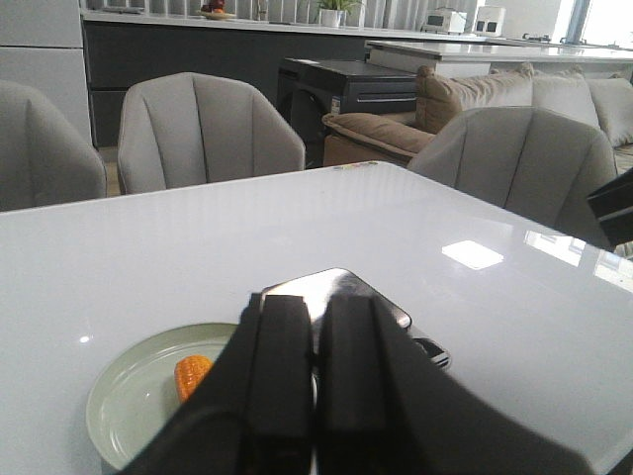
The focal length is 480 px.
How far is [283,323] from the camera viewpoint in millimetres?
99

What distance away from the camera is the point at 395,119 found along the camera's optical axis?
7.508 ft

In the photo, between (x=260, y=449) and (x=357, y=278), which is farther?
(x=357, y=278)

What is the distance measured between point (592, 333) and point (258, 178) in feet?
2.24

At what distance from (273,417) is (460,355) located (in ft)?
1.73

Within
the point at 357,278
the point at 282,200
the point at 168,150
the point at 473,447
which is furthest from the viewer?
the point at 168,150

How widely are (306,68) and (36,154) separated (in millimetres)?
1572

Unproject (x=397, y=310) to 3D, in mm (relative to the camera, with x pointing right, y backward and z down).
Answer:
(93, -564, 110)

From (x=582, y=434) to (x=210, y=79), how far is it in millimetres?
1157

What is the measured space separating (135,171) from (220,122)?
0.933ft

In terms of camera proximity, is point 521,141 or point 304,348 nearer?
point 304,348

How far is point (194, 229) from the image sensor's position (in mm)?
800

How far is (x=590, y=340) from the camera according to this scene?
606mm

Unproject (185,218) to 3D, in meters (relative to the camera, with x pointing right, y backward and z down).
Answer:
(-0.227, -0.837, 0.005)

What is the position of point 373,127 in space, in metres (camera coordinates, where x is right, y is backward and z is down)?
(0.225, -1.946, -0.354)

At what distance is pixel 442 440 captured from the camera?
6.5cm

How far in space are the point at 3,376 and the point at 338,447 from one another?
510 mm

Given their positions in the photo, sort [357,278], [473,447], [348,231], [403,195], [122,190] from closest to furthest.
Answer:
[473,447], [357,278], [348,231], [403,195], [122,190]

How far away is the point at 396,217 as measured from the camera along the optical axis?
91.8cm

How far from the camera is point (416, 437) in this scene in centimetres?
6.5

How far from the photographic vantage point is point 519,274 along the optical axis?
74.8 centimetres

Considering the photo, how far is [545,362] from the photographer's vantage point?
561 millimetres

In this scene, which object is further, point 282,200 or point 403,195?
point 403,195
